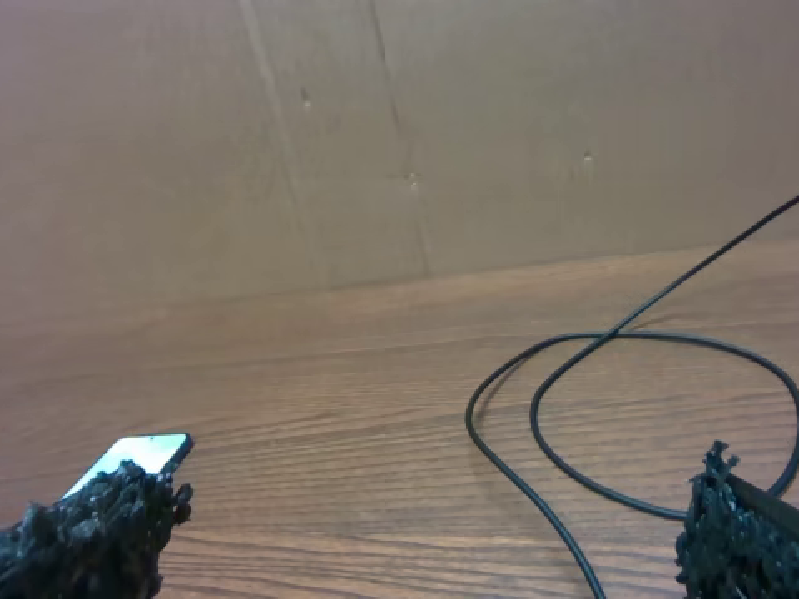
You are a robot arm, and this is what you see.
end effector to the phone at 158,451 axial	0.268 meters.
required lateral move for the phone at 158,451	Left.
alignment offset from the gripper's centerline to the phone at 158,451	Left: 0.222 meters and down: 0.221 meters.
